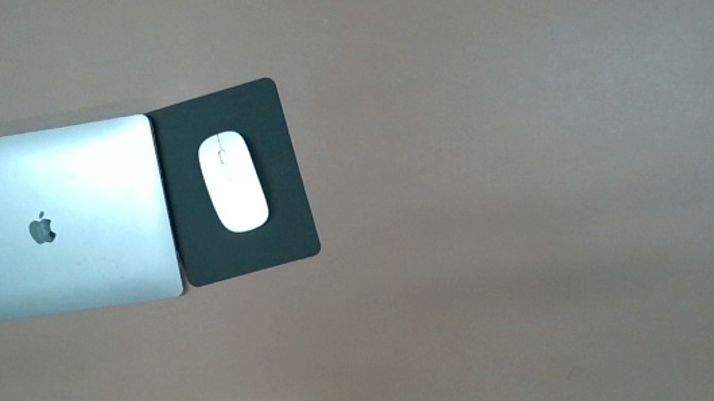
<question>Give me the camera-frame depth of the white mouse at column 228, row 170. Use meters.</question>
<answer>about 0.581 m</answer>
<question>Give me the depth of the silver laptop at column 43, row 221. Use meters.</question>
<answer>about 0.600 m</answer>
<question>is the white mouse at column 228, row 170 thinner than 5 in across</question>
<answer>yes</answer>
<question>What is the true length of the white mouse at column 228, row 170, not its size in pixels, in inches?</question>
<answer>about 4.5 in</answer>
